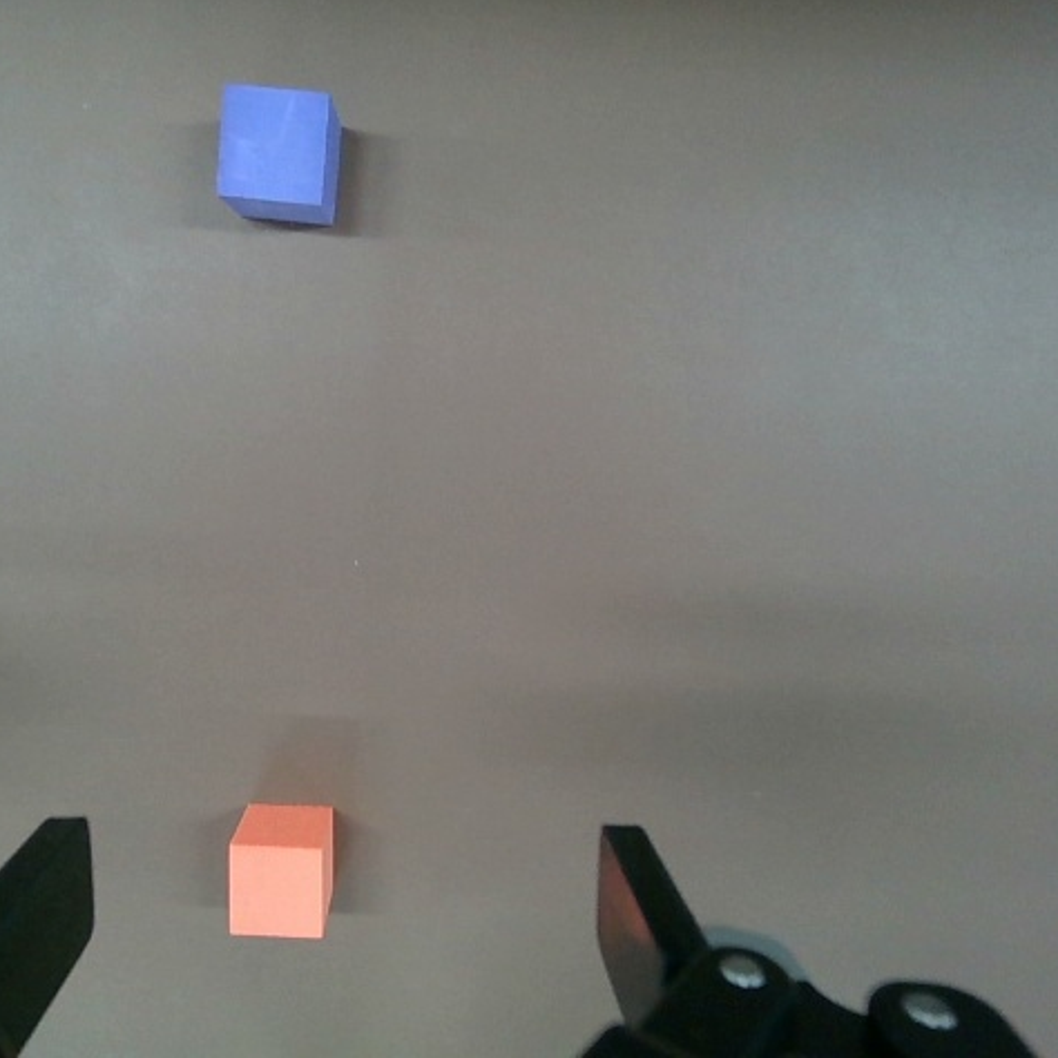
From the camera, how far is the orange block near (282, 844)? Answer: 0.553 m
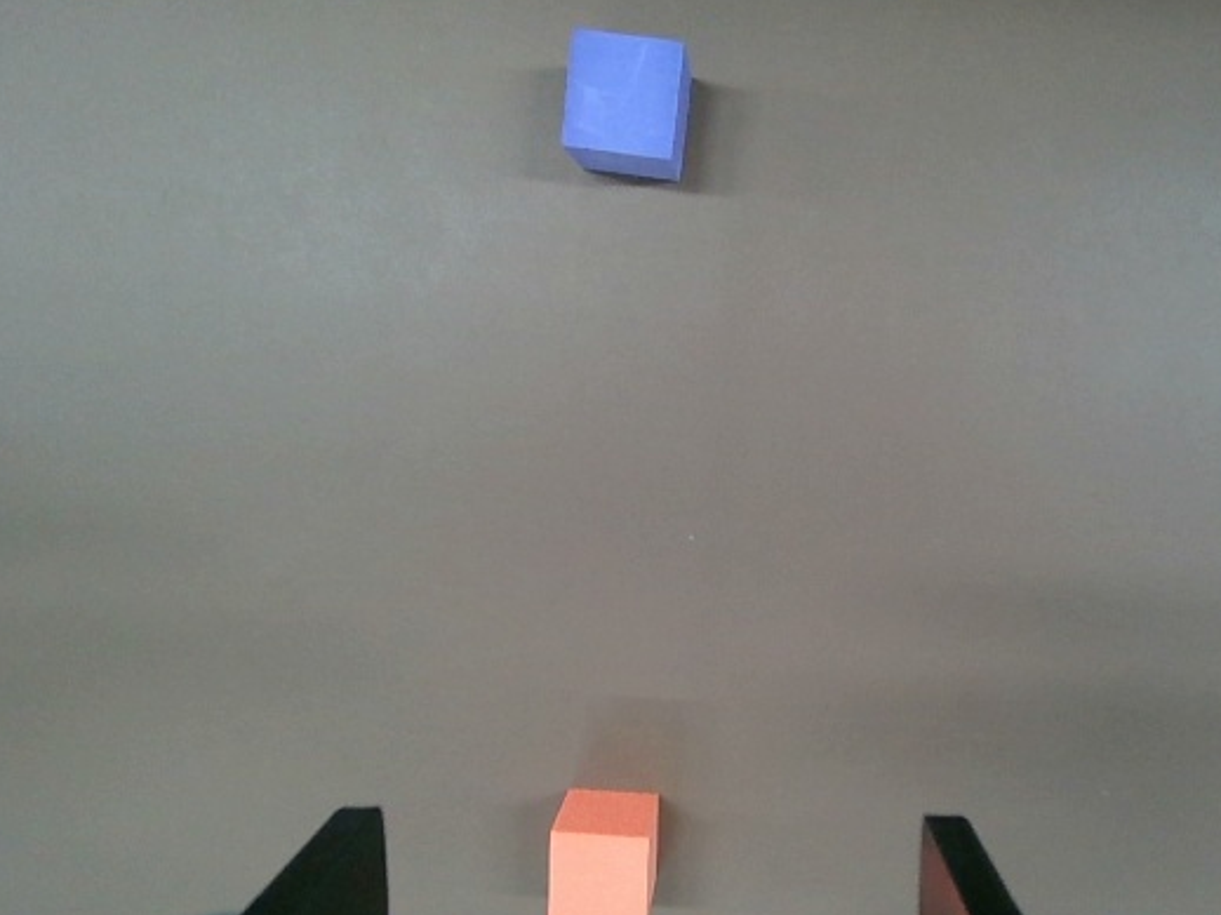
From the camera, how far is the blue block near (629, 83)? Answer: 0.475 m
